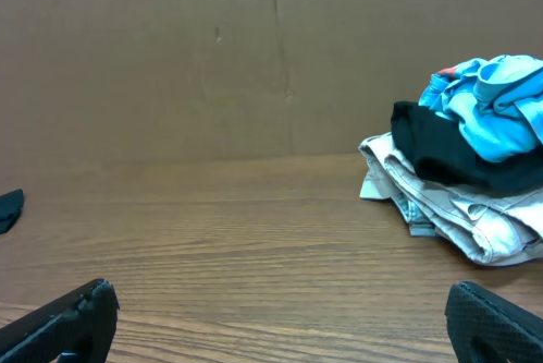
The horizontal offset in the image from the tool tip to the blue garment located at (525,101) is 0.207 m to the right.
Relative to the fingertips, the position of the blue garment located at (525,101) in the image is higher.
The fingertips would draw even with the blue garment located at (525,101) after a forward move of 0.226 m.
